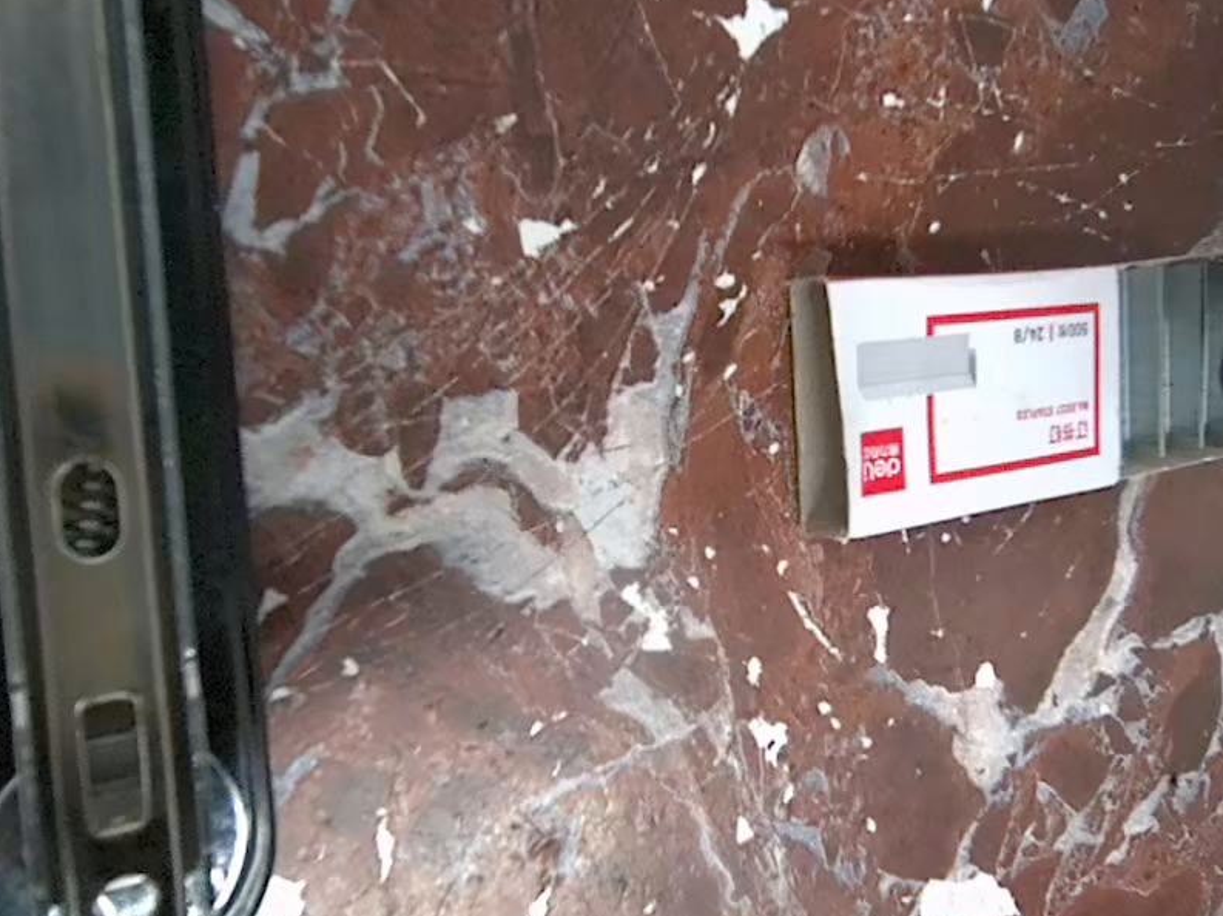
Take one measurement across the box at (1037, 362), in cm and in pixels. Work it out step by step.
Real span ≈ 3.8 cm
Edges: (1033, 272), (1045, 498)
Apparent span = √((1045 - 1033)² + (498 - 272)²) = 226 px
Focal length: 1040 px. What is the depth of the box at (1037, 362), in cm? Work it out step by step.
Depth = focal length × real span / apparent span = 1040 × 3.8 / 226 = 17.5 cm
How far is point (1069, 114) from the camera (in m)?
0.20
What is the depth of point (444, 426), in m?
0.15
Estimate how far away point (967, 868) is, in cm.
20.6
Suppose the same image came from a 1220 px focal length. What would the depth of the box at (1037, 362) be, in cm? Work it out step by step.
Depth = focal length × real span / apparent span = 1220 × 3.8 / 226 = 20.5 cm
